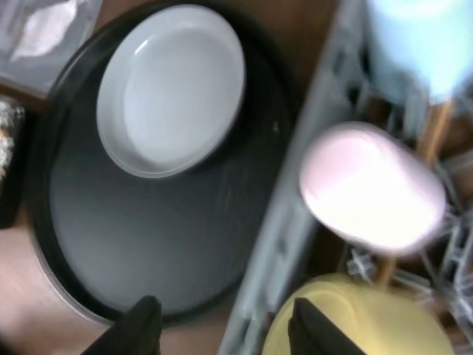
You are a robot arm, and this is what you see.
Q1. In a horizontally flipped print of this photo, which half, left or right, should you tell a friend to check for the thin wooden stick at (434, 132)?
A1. left

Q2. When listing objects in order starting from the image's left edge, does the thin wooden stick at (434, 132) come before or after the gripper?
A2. after

